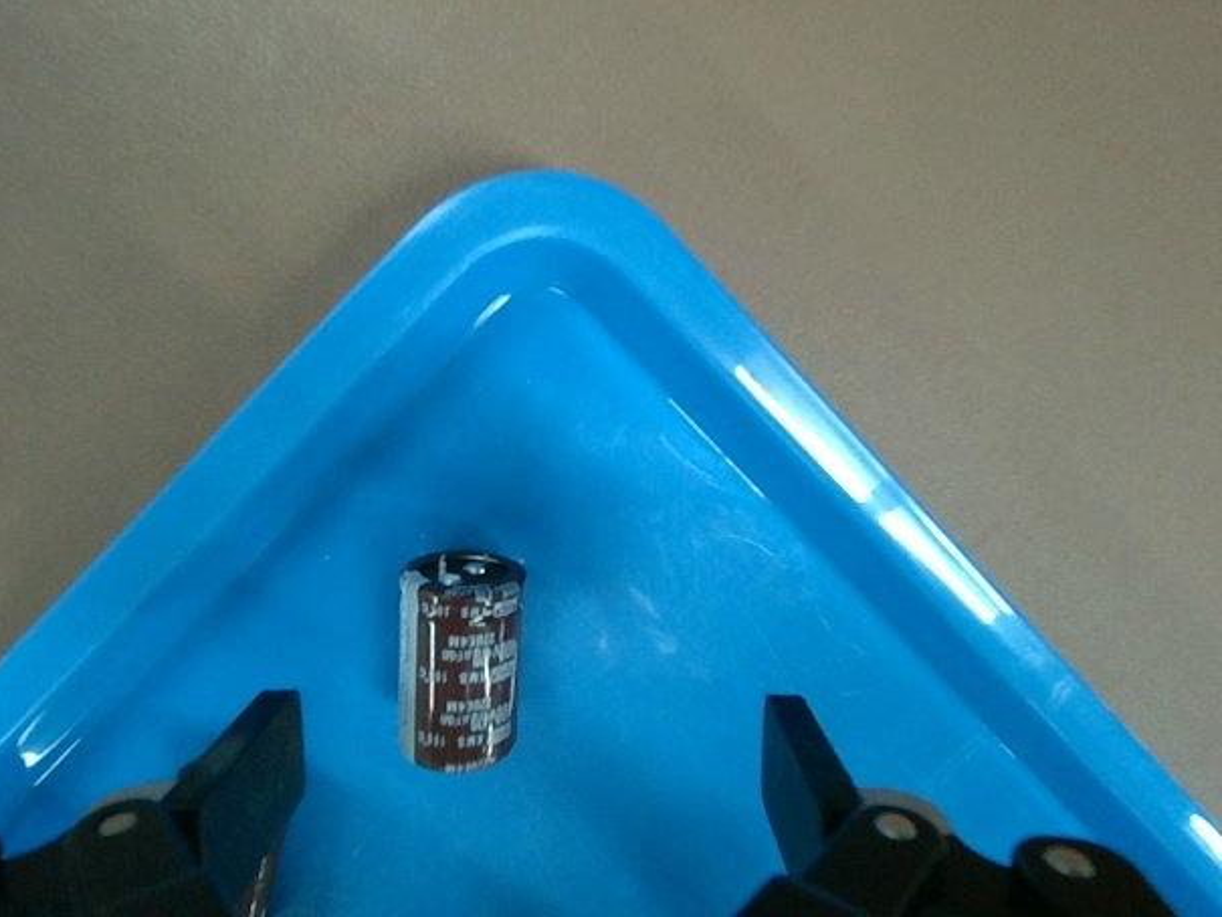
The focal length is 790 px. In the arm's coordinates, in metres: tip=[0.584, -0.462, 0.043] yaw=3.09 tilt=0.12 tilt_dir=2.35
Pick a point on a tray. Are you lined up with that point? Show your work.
Tray: pixel (542, 390)
Where the gripper would land: (528, 644)
Gap right in the picture ≈ 0.005 m
Gap up in the picture ≈ 0.068 m
Picture right, in the arm's axes = (cos(yaw), sin(yaw)) = (cos(3.09), sin(3.09)) = (-0.999, 0.052)
Picture up, in the arm's axes = (-sin(yaw), cos(yaw)) = (-0.052, -0.999)
Move = gap right × picture right + gap up × picture up = 0.005 × (-0.999, 0.052) + 0.068 × (-0.052, -0.999) = (-0.009, -0.068) m
Goal = tip + move = (0.584, -0.462) + (-0.009, -0.068) = (0.575, -0.530) m
Length of the move = √((-0.009)² + (-0.068)²) = 0.069 m
Lined up (within 0.02 m)? 0.069 ≥ 0.02, so no
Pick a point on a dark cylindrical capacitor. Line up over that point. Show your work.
Dark cylindrical capacitor: pixel (461, 598)
Where the gripper would land: (528, 644)
Gap right in the picture ≈ -0.015 m
Gap up in the picture ≈ 0.024 m
Picture right, in the arm's axes = (cos(yaw), sin(yaw)) = (cos(3.09), sin(3.09)) = (-0.999, 0.052)
Picture up, in the arm's axes = (-sin(yaw), cos(yaw)) = (-0.052, -0.999)
Move = gap right × picture right + gap up × picture up = -0.015 × (-0.999, 0.052) + 0.024 × (-0.052, -0.999) = (0.014, -0.025) m
Goal = tip + move = (0.584, -0.462) + (0.014, -0.025) = (0.598, -0.487) m
Length of the move = √(0.014² + (-0.025)²) = 0.029 m
Lined up before the move (within 0.02 m)? 0.029 ≥ 0.02, so no
